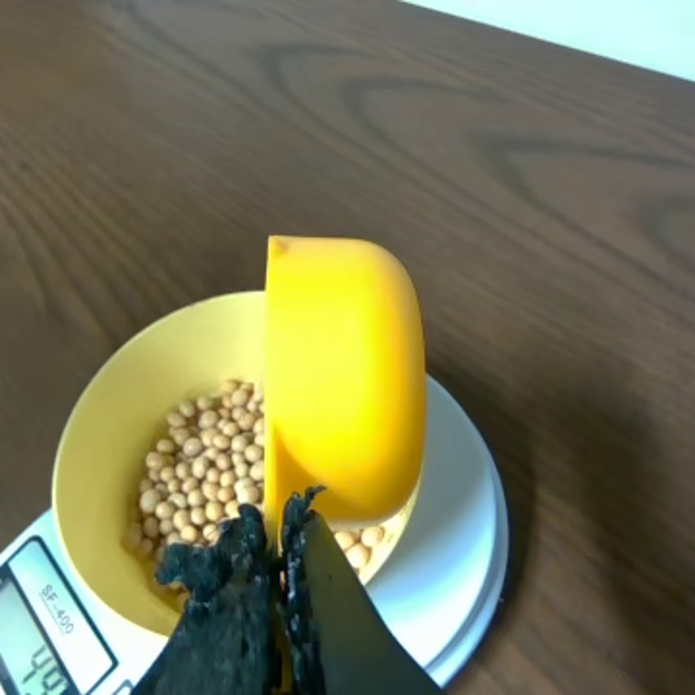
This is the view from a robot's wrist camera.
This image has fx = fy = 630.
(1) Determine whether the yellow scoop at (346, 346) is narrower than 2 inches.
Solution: yes
